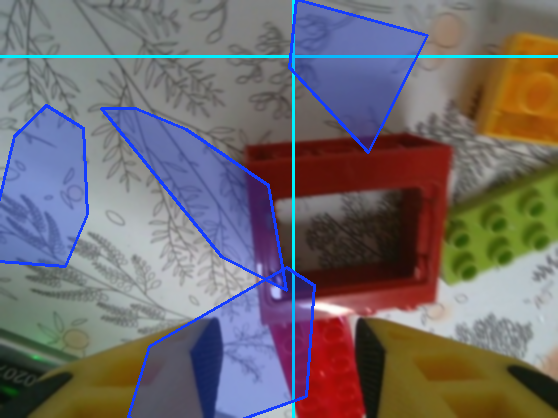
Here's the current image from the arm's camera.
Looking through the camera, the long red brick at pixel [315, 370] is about 0.142 m away.
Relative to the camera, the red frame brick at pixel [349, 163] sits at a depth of 0.100 m.
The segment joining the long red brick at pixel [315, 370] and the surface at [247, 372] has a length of 0.039 m.
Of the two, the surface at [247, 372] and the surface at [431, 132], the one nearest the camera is the surface at [431, 132].
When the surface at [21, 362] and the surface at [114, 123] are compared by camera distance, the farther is the surface at [21, 362].
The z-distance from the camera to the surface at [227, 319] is 0.152 m.
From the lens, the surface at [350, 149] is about 0.118 m away.
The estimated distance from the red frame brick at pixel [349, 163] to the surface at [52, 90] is 0.102 m.
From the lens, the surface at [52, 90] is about 0.114 m away.
